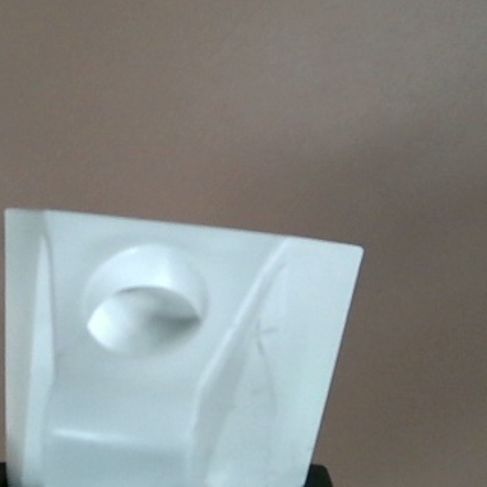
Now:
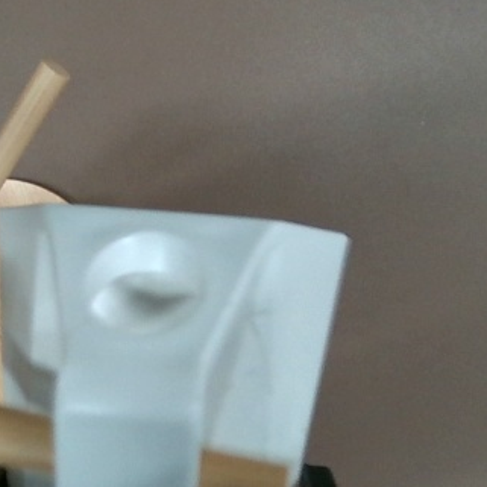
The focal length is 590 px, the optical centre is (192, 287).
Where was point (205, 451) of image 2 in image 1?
moved
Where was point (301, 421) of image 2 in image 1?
moved
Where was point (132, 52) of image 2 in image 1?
out of view
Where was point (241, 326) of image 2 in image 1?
moved
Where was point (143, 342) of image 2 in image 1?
moved
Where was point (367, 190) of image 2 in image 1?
hidden
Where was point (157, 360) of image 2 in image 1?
moved
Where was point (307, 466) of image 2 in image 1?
on the gripper
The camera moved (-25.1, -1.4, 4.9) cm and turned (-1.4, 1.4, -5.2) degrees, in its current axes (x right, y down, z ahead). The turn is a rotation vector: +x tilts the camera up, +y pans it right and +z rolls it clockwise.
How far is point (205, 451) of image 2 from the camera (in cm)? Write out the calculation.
Same point in image 1: it moved, so can't triangulate
Depth ≈ 10.1 cm
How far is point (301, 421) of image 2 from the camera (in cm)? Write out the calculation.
Same point in image 1: it moved, so can't triangulate
Depth ≈ 13.8 cm
